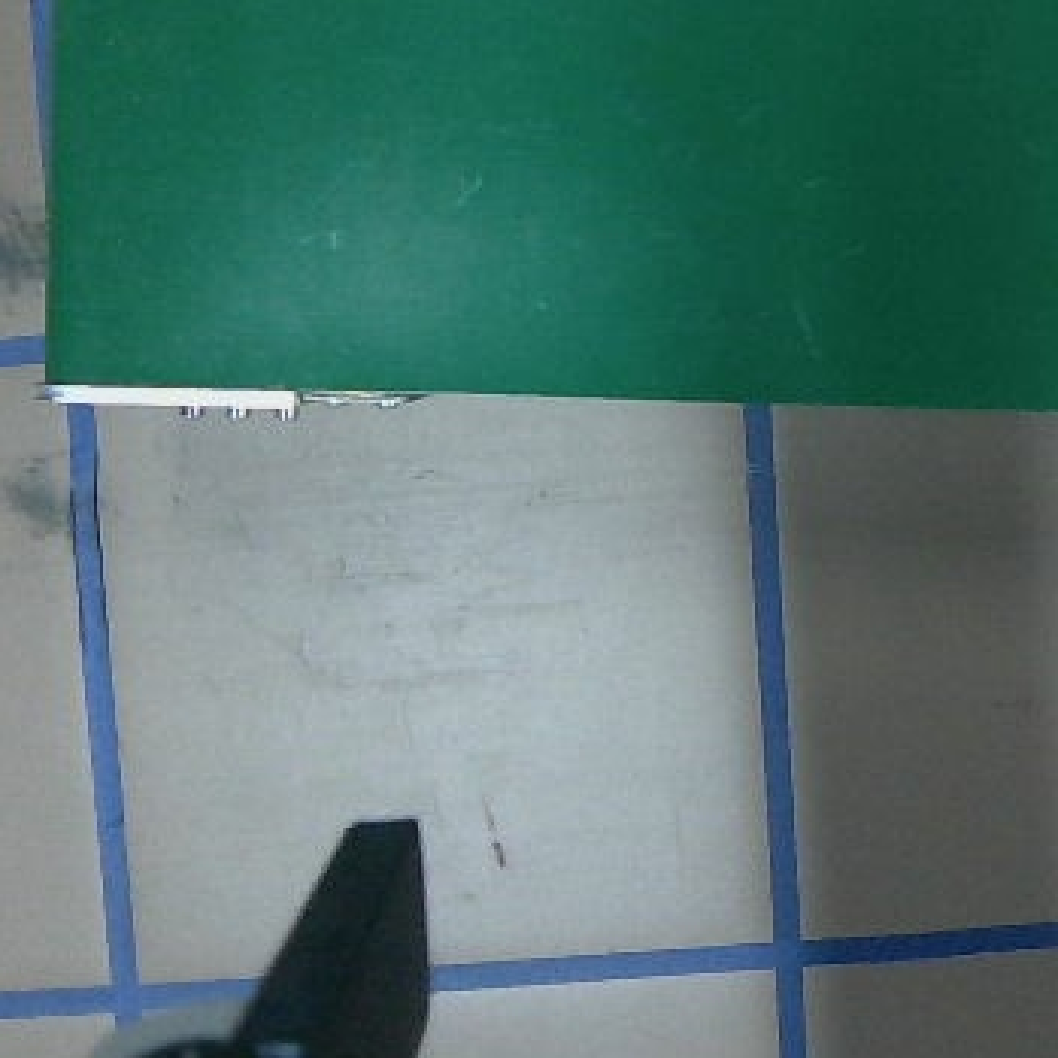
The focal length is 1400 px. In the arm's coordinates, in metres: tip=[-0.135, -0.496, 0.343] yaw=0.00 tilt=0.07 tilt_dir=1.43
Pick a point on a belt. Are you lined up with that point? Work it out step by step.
Belt: pixel (820, 159)
Where the gripper would land: (758, 470)
Offset right in the picture: about 0.018 m
Offset up in the picture: about 0.105 m
Picture right, in the arm's axes = (cos(yaw), sin(yaw)) = (cos(0.00), sin(0.00)) = (1.000, 0.000)
Picture up, in the arm's axes = (-sin(yaw), cos(yaw)) = (0.000, 1.000)
Move = offset right * picture right + offset up * picture up = 0.018 * (1.000, 0.000) + 0.105 * (0.000, 1.000) = (0.018, 0.105) m
New position = tip + move = (-0.135, -0.496) + (0.018, 0.105) = (-0.117, -0.391) m
Distance to move = sqrt(0.018^2 + 0.105^2) = 0.107 m
Lined up (within 0.02 m)? 0.107 >= 0.02, so no
